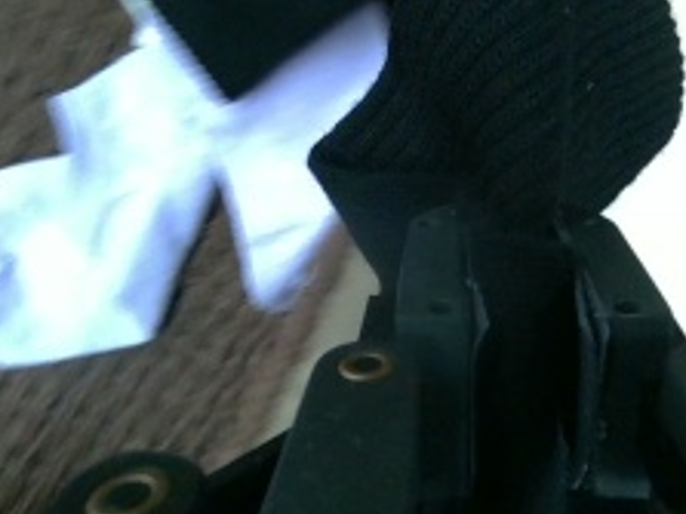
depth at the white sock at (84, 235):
11.3 in
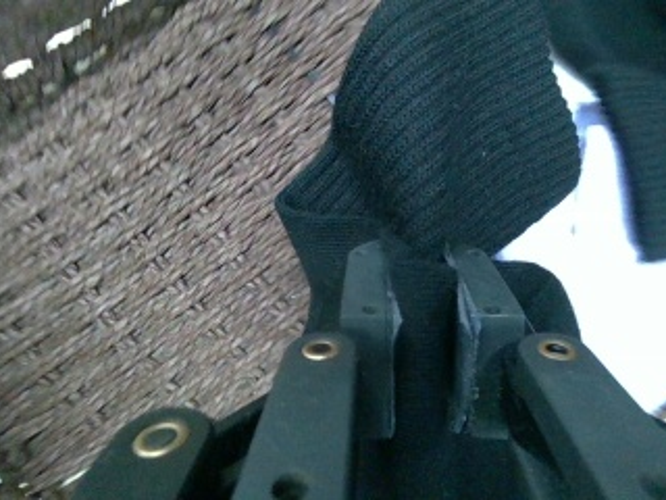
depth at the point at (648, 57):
6.4 in
